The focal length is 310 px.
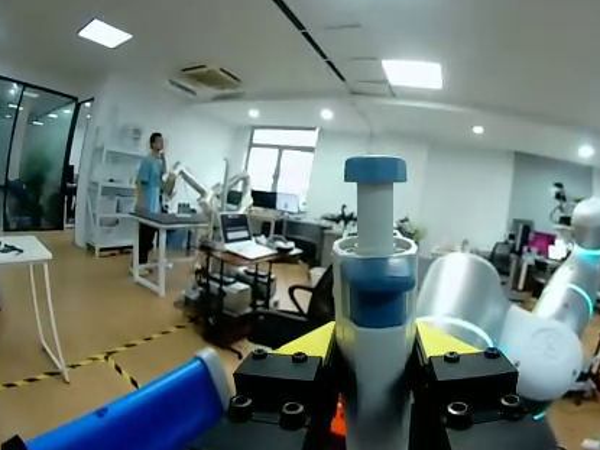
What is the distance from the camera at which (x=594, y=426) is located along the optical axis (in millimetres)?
924

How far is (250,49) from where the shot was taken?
284.6 centimetres

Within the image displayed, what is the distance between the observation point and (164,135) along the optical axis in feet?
15.333

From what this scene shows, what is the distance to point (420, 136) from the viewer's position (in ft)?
16.181

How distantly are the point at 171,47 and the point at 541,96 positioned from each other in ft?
13.477

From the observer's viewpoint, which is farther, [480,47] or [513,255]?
[513,255]

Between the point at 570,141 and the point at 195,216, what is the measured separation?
5.051 m

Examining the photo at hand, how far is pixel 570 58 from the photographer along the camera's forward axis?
4.788 feet

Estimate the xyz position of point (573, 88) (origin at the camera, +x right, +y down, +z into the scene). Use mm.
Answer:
(2538, -1332, 1848)

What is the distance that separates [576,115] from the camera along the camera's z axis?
231.2 cm

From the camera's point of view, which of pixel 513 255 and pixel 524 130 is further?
pixel 513 255

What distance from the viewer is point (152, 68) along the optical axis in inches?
137.84

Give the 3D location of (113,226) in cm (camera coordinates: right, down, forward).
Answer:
(-275.0, 5.6, 387.1)

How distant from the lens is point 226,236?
2173 millimetres

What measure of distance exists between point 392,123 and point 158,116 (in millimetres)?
3854

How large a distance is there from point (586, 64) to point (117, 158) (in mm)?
5692

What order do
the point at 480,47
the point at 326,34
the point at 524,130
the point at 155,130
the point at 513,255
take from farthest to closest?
1. the point at 155,130
2. the point at 513,255
3. the point at 524,130
4. the point at 326,34
5. the point at 480,47

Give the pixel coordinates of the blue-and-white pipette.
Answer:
(375, 282)
